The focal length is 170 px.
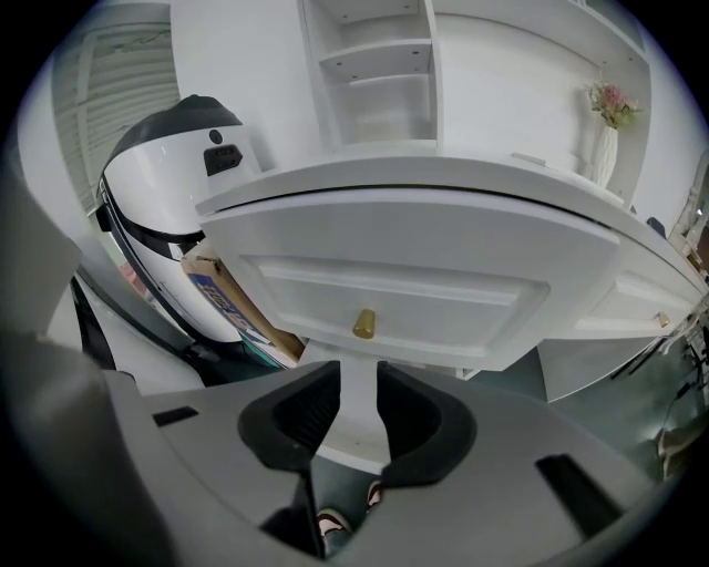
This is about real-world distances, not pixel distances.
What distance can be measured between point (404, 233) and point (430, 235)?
0.049ft

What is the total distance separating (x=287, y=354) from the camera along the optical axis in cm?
39.8

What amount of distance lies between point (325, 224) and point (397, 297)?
80 mm

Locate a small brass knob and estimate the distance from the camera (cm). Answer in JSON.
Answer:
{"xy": [363, 323], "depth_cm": 14.7}

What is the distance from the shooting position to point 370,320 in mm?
150

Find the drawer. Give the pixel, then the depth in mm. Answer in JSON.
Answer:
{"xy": [377, 298], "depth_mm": 145}

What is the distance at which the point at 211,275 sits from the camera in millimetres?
205

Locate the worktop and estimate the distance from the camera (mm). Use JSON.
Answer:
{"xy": [442, 183], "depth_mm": 74}

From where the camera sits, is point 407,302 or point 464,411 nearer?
point 464,411

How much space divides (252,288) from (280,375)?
0.17 meters

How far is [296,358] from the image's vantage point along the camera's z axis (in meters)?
0.41

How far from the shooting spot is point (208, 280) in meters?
0.22

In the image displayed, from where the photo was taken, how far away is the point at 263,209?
0.11 m

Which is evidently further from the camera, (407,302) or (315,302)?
(315,302)

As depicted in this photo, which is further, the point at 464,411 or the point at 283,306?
the point at 283,306

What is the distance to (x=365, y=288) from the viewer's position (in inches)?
5.51

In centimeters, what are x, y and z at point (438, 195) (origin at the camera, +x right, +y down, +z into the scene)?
(4.1, -4.6, 7.8)

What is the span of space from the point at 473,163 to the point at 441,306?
10.4cm

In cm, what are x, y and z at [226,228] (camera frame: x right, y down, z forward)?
(-13.1, -5.3, 13.5)

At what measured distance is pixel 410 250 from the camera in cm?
10.3
